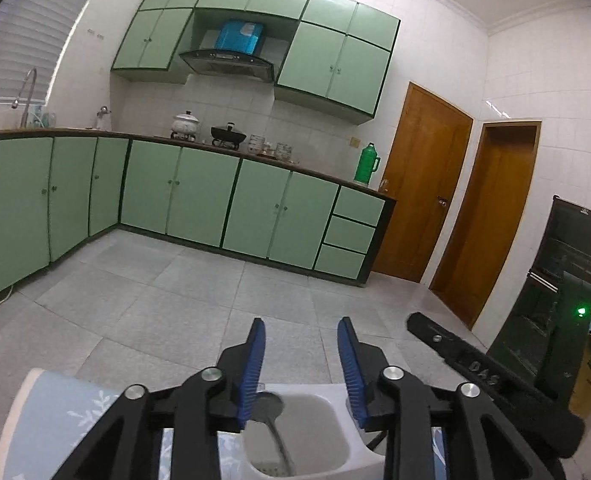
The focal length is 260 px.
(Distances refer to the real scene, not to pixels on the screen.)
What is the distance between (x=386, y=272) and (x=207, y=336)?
7.120 feet

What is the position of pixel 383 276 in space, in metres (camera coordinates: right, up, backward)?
(0.920, -0.379, -2.609)

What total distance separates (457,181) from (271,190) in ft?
6.84

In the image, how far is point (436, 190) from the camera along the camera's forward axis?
8.172ft

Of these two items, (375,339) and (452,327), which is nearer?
(375,339)

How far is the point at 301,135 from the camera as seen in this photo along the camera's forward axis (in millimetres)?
2272

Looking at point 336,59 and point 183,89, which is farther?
point 183,89

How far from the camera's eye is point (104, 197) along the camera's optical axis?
1.52 m

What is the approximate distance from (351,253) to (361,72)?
1469 mm

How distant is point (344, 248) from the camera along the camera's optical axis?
202.2 centimetres

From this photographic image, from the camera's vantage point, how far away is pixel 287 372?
1.01 meters

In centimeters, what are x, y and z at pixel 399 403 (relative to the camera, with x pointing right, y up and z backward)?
(3.1, -4.8, -6.2)

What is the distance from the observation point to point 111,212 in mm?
1687

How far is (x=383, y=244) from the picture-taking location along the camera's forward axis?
103.47 inches

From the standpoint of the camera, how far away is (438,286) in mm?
2627

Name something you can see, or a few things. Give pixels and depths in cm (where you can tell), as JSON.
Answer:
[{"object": "blue snowflake tablecloth", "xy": [58, 419]}, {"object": "white utensil holder", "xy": [314, 444], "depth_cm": 13.8}, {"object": "metal spoon", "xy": [269, 420]}]

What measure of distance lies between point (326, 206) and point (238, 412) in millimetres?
1889

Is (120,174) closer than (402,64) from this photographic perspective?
Yes
